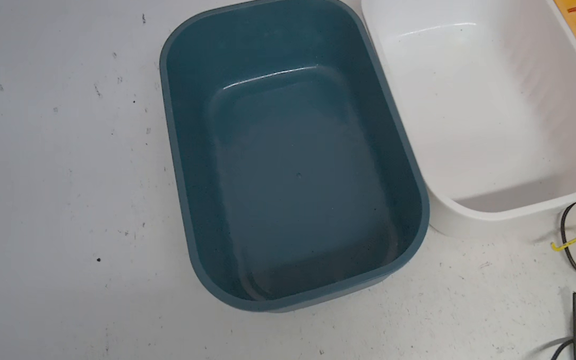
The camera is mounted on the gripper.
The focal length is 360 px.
measured depth of the surface at (359, 39)	31.9 cm
camera range to the surface at (259, 261)	29.8 cm
straight-line distance the surface at (416, 266) to the surface at (277, 345)	12.9 cm
the surface at (366, 105) to the surface at (359, 39) dist	5.0 cm
